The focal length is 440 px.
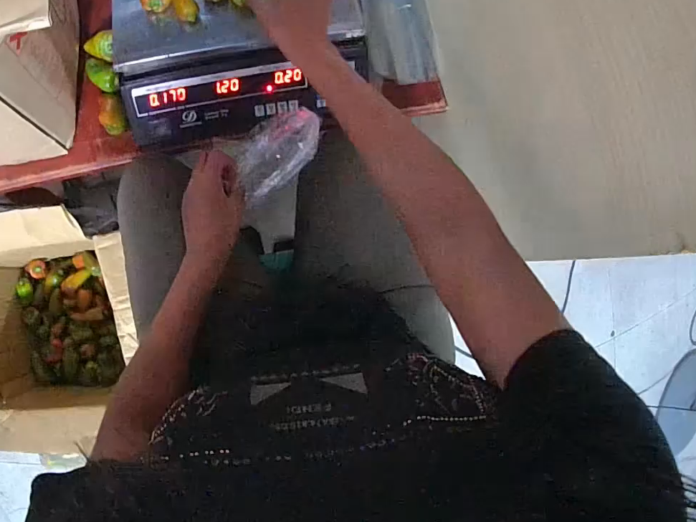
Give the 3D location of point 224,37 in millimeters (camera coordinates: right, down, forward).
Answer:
(-150, -285, 496)

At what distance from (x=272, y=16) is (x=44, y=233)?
50.1 cm

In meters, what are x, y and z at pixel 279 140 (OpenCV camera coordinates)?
(-0.083, -0.148, 0.523)

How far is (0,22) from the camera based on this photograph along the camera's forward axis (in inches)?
9.77

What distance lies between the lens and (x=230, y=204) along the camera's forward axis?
500 millimetres

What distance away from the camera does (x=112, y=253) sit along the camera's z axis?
637mm

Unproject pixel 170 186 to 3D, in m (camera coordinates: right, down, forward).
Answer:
(-0.241, -0.100, 0.561)

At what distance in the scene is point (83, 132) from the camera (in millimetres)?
543

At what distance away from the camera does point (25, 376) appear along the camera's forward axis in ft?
2.543

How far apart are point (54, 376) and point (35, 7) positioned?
85.1 cm

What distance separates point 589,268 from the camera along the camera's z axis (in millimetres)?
1174

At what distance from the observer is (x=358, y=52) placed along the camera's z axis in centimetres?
55.2

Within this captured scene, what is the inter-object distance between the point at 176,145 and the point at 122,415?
1.232ft

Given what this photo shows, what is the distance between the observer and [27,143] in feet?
1.573

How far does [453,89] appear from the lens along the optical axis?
0.631 metres
